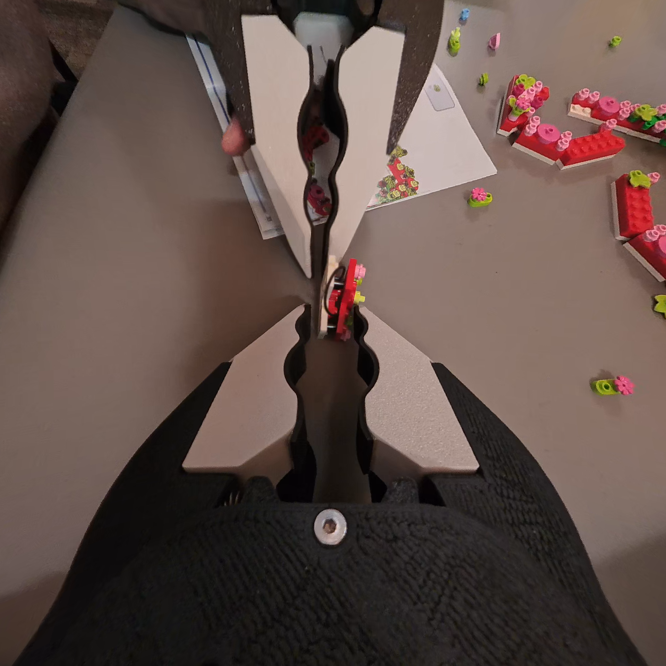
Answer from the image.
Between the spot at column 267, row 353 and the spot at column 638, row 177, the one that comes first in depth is the spot at column 267, row 353.
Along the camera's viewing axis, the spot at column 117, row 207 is 16.5 centimetres out.
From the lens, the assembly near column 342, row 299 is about 13.9 centimetres away.
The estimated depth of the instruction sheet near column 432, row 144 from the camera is 20.0 centimetres.
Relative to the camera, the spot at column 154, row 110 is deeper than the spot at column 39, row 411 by 5.9 centimetres.
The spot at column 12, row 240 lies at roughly 15.4 centimetres from the camera.
